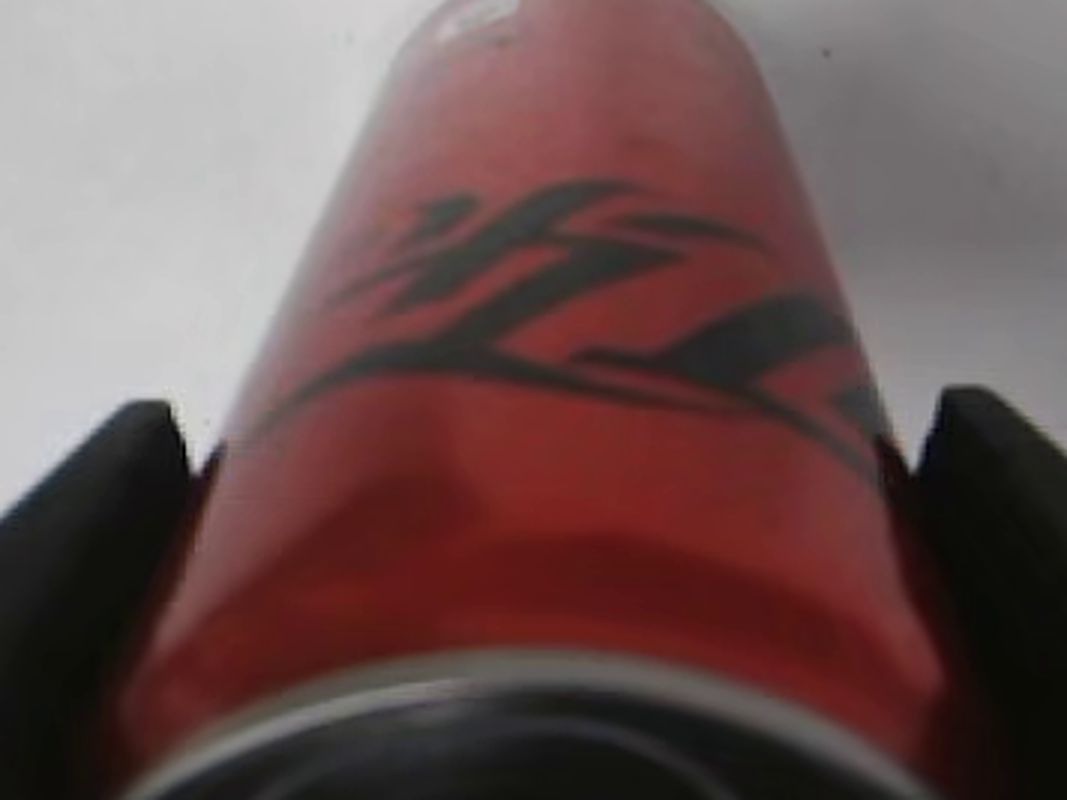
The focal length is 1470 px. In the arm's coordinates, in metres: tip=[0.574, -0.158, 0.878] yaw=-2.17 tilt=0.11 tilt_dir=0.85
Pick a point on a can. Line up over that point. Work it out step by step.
Can: at (546, 669)
Going straight down, the gripper lands at: (620, 124)
Error right in the image ≈ 0.004 m
Error up in the image ≈ 0.027 m (as if seen from straight overhead; perspective puts the point's pixel below the landing spot)
Image right, in the arm's axes = (cos(yaw), sin(yaw)) = (cos(-2.17), sin(-2.17)) = (-0.564, -0.826)
Image up, in the arm's axes = (-sin(yaw), cos(yaw)) = (0.826, -0.564)
Move = error right × image right + error up × image up = 0.004 × (-0.564, -0.826) + 0.027 × (0.826, -0.564) = (0.020, -0.019) m
Target = tip + move = (0.574, -0.158) + (0.020, -0.019) = (0.594, -0.177) m
Distance to move = √(0.020² + (-0.019)²) = 0.028 m
Lined up before moving (within 0.02 m)? 0.028 ≥ 0.02, so no
